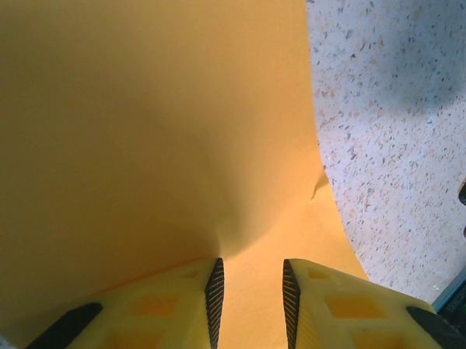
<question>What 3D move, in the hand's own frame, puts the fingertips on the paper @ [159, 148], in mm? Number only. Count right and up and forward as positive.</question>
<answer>(-23, 42, 0)</answer>
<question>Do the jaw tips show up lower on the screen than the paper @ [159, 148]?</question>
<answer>yes</answer>
